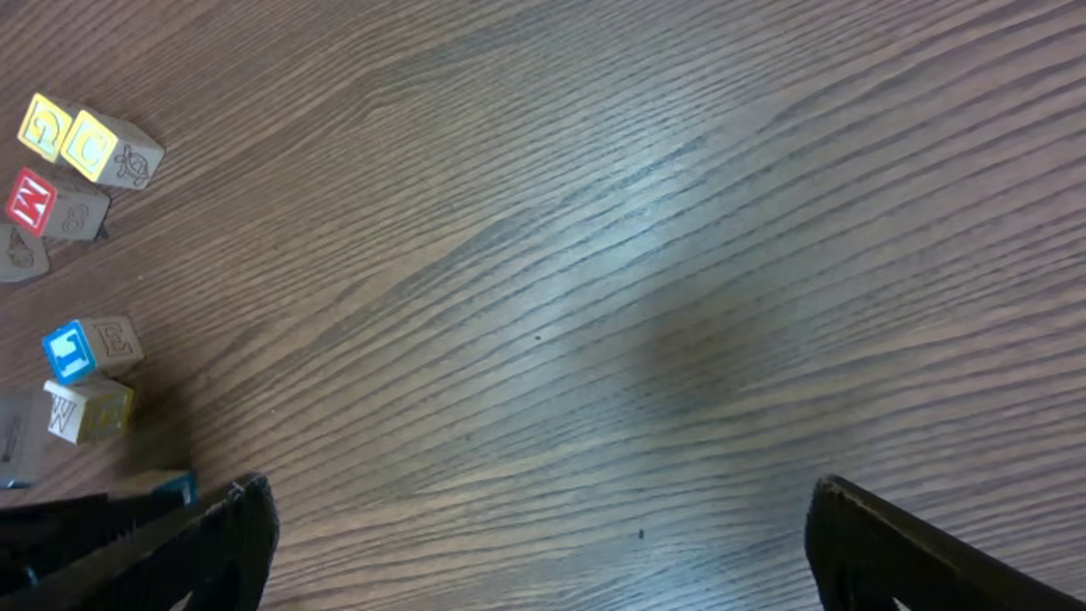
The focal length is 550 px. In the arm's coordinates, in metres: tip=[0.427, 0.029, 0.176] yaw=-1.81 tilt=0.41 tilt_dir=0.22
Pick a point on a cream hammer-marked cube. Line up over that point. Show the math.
Cream hammer-marked cube: pixel (107, 150)
Spot straight below the gripper: (609, 353)
Gap right in the picture ~ -0.270 m
Gap up in the picture ~ 0.104 m
Picture right, in the arm's axes = (cos(yaw), sin(yaw)) = (cos(-1.81), sin(-1.81)) = (-0.237, -0.972)
Picture up, in the arm's axes = (-sin(yaw), cos(yaw)) = (0.972, -0.237)
Move = gap right * picture right + gap up * picture up = -0.270 * (-0.237, -0.972) + 0.104 * (0.972, -0.237) = (0.165, 0.238) m
New position = tip + move = (0.427, 0.029) + (0.165, 0.238) = (0.592, 0.267) m
Length of the move = sqrt(0.165**2 + 0.238**2) = 0.290 m
Lined up before the move (within 0.02 m)? 0.290 >= 0.02, so no
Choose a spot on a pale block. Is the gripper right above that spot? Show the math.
Pale block: pixel (27, 252)
Spot straight below the gripper: (609, 353)
Gap right in the picture ~ -0.357 m
Gap up in the picture ~ 0.050 m
Picture right, in the arm's axes = (cos(yaw), sin(yaw)) = (cos(-1.81), sin(-1.81)) = (-0.237, -0.972)
Picture up, in the arm's axes = (-sin(yaw), cos(yaw)) = (0.972, -0.237)
Move = gap right * picture right + gap up * picture up = -0.357 * (-0.237, -0.972) + 0.050 * (0.972, -0.237) = (0.133, 0.335) m
New position = tip + move = (0.427, 0.029) + (0.133, 0.335) = (0.560, 0.364) m
Length of the move = sqrt(0.133**2 + 0.335**2) = 0.360 m
Lined up (within 0.02 m)? 0.360 >= 0.02, so no
